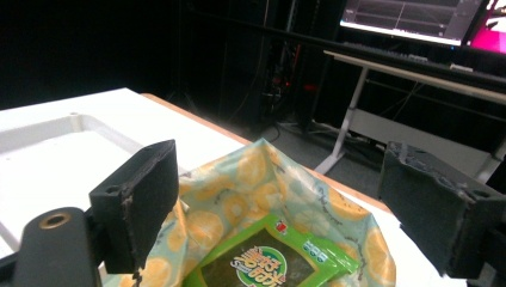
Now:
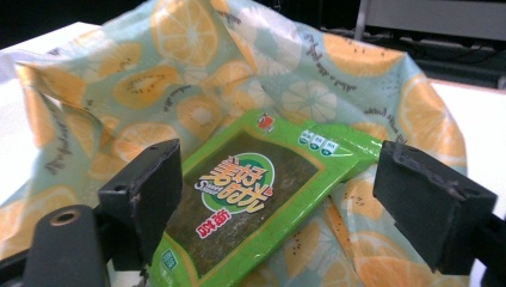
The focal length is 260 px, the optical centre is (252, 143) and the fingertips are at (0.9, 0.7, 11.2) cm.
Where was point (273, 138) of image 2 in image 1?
[286, 240]
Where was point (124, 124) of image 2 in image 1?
[191, 210]
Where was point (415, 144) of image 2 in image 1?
[371, 267]
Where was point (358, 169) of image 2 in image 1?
[338, 275]
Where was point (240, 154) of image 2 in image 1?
[263, 247]
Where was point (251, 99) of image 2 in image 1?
[266, 201]
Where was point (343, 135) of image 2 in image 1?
[330, 249]
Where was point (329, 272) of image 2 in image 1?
out of view
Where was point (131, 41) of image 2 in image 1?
[226, 174]
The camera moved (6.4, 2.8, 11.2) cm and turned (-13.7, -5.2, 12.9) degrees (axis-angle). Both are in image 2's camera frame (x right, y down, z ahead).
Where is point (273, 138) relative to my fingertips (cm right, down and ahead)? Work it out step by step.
Match in image 1: (286, 240)
Lens distortion: small
With the camera's turn undone = (286, 240) rotated by (13.7, 5.2, -12.9) degrees = (321, 163)
Disparity in x = 321 - 273 = 48 px
Pixels from centre = 321 - 252 = 69 px
Depth = (focal length * move right - pixels from centre * move ahead) / disparity = (260 * 6.4 - 69 * 11.2) / 48 = (1664 - 772.8) / 48 = 891.2 / 48 = 18.6 cm
Right of the camera = (x - centre x) * depth / focal length = (273 - 252) * 18.6 / 260 = 1.5 cm
Down from the camera = (y - centre y) * depth / focal length = (138 - 143) * 18.6 / 260 = -0.4 cm
From the fingertips = (right, down, depth) - fingertips = (1.5, -0.4, 18.6) - (0.9, 0.7, 11.2) = (0.6, -1.1, 7.4) cm
Would closing now pinch that exact spot? no
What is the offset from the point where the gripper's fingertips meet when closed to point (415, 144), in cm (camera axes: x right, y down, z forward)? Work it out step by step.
Match in image 1: (371, 267)
Lens distortion: small, but there's too little parallax to triangulate reliably
Estimated depth ~ 13.2 cm
Right of the camera = (x - centre x) * depth / focal length = (415 - 252) * 13.2 / 260 = 8.3 cm
Down from the camera = (y - centre y) * depth / focal length = (144 - 143) * 13.2 / 260 = 0.1 cm
From the fingertips = (right, down, depth) - fingertips = (8.3, 0.1, 13.2) - (0.9, 0.7, 11.2) = (7.4, -0.6, 2.0) cm
Would closing now pinch that exact spot? no
